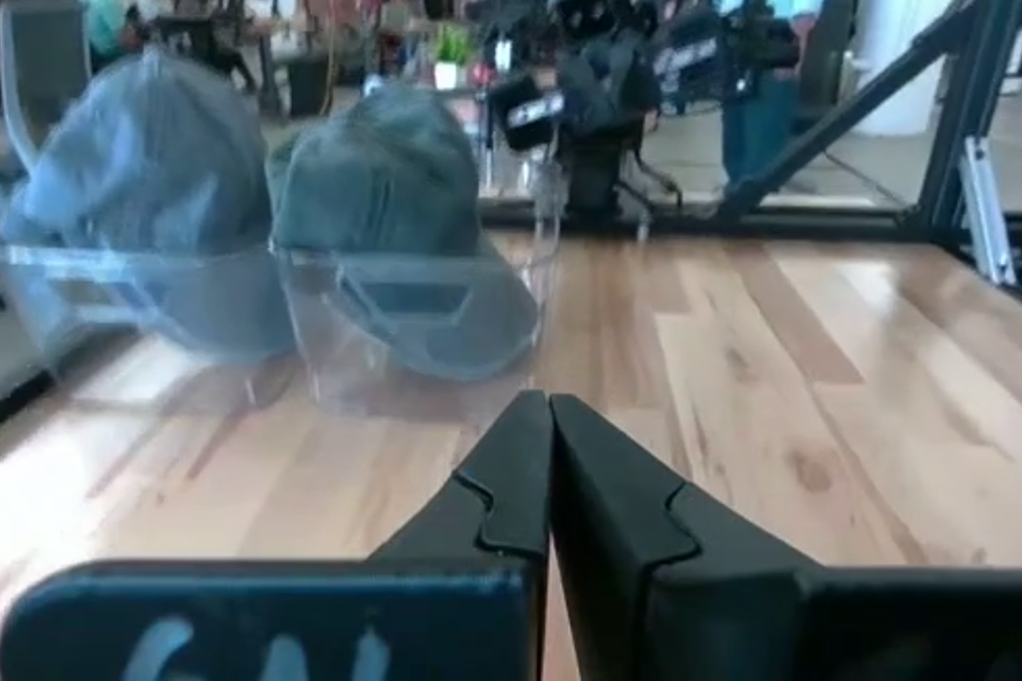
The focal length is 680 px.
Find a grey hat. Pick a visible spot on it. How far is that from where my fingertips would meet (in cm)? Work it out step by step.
Where the fingertips would meet: at (560, 430), depth: about 11.0 cm
Grey hat: at (375, 178), depth: about 40.1 cm
Forward = object depth - fingertip depth = 40.1 - 11.0 = 29.1 cm
Right of the fingertips: about -8.3 cm
Down from the fingertips: about -9.9 cm
Total distance = sqrt(forward^2 + right^2 + down^2) = sqrt(29.1^2 + (-8.3)^2 + (-9.9)^2) = 31.8 cm
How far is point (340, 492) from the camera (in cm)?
34.1
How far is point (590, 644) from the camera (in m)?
0.077
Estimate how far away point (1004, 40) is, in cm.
63.9
